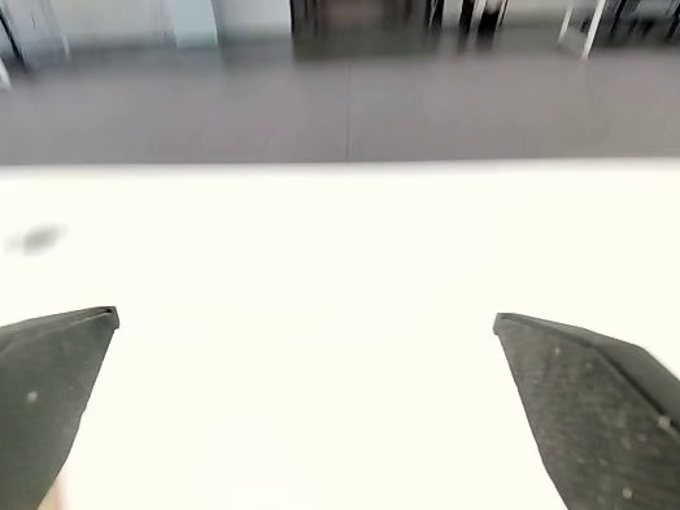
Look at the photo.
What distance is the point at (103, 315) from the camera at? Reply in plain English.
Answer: Close to 8.8 centimetres.
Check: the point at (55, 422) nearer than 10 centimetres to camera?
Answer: yep
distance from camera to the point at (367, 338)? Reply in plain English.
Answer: Roughly 27.3 centimetres from the viewpoint.
